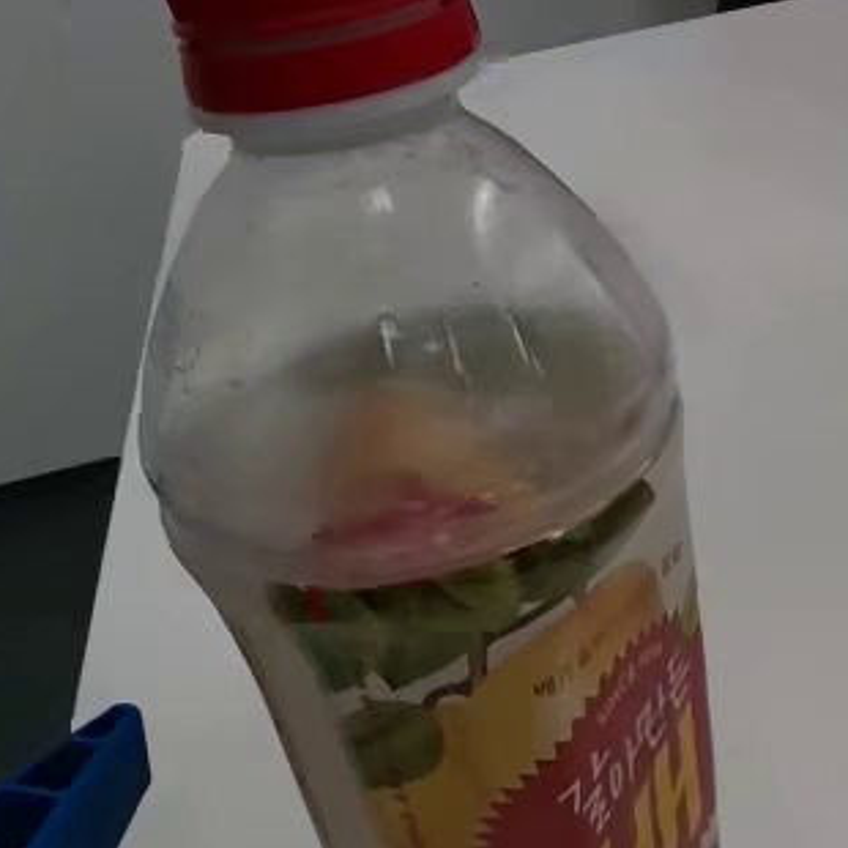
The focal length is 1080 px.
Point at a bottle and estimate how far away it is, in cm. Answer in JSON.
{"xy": [430, 458], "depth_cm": 10.9}
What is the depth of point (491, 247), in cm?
11.2
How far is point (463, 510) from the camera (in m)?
0.11
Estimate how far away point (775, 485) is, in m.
0.34
